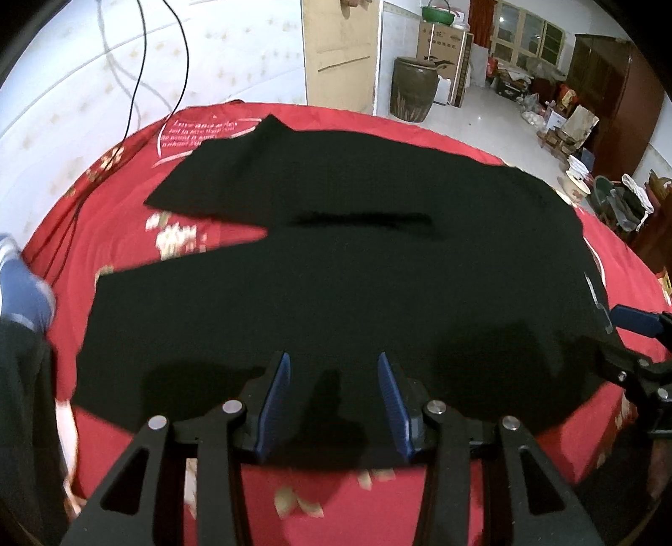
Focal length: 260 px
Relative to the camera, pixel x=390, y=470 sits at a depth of one hundred thirty-four millimetres.
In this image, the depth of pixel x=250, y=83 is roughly five hundred forty-nine millimetres.
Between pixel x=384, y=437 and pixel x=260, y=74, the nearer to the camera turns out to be pixel x=384, y=437.
